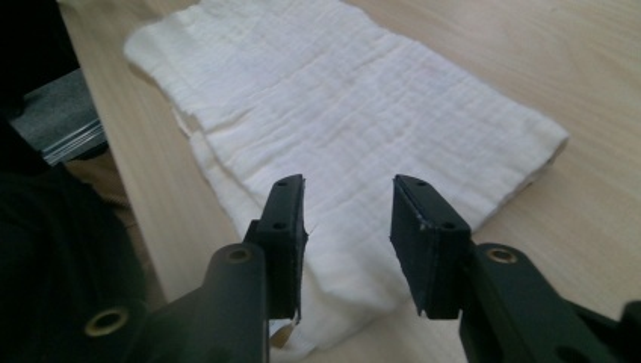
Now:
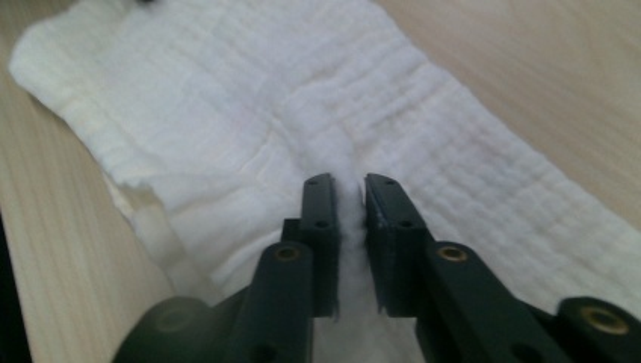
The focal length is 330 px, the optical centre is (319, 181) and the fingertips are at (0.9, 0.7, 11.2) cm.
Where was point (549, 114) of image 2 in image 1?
[544, 107]
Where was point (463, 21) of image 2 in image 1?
[470, 48]
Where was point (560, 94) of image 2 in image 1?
[551, 93]
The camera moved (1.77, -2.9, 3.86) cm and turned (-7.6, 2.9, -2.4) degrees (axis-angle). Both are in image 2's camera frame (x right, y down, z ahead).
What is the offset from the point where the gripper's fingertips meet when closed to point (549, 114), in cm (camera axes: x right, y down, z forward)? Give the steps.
Same point in image 1: (544, 107)
Lens distortion: small
With the camera's turn undone = (544, 107) rotated by (7.6, -2.9, 2.4) degrees = (532, 72)
Shift in y = 72 - 114 = -42 px
Pixels from centre = 72 - 181 = -109 px
Depth = (focal length * move down - pixels from centre * move ahead) / shift = (330 * (-2.9) - (-109) * 3.86) / (-42) = (-957 - (-420.74)) / (-42) = -536.26 / (-42) = 12.8 cm
Right of the camera = (x - centre x) * depth / focal length = (549 - 319) * 12.8 / 330 = 8.9 cm
Down from the camera = (y - centre y) * depth / focal length = (114 - 181) * 12.8 / 330 = -2.6 cm
From the fingertips = (right, down, depth) - fingertips = (8.9, -2.6, 12.8) - (0.9, 0.7, 11.2) = (8.0, -3.3, 1.6) cm
Between the fingers? no
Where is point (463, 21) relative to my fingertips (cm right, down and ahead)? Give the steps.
Same point in image 1: (470, 48)
Lens distortion: small
With the camera's turn undone = (470, 48) rotated by (7.6, -2.9, 2.4) degrees = (466, 4)
Shift in y = 4 - 21 = -17 px
Pixels from centre = 4 - 181 = -177 px
Depth = (focal length * move down - pixels from centre * move ahead) / shift = (330 * (-2.9) - (-177) * 3.86) / (-17) = (-957 - (-683.22)) / (-17) = -273.78 / (-17) = 16.1 cm
Right of the camera = (x - centre x) * depth / focal length = (463 - 319) * 16.1 / 330 = 7.0 cm
Down from the camera = (y - centre y) * depth / focal length = (21 - 181) * 16.1 / 330 = -7.8 cm
From the fingertips = (right, down, depth) - fingertips = (7.0, -7.8, 16.1) - (0.9, 0.7, 11.2) = (6.1, -8.5, 4.9) cm
Between the fingers? no
